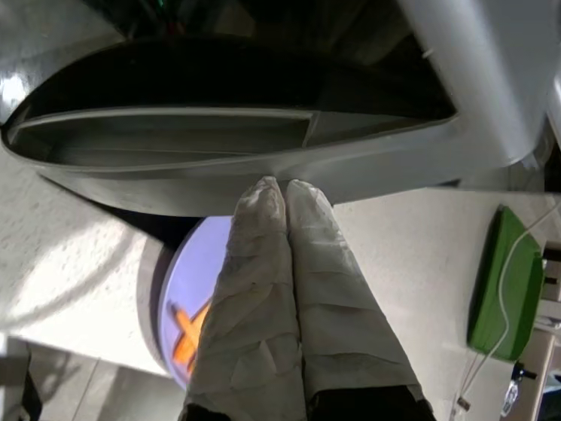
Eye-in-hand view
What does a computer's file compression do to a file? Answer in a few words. Makes it take less space.
Estimate the distance between the camera and the point at [16, 59]. Round it. Its depth is about 29 cm.
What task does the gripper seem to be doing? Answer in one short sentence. It seems to be opening or closing the door of a grey appliance.
What's the depth of the plate located at [197, 281] in this frame? Round it. Its depth is about 42 cm.
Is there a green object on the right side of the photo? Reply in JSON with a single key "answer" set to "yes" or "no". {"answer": "yes"}
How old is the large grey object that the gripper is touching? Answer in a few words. Can't tell from the photo.
The point at [173, 355] and the point at [50, 264]: which of them is farther from the lens? The point at [173, 355] is the farther one.
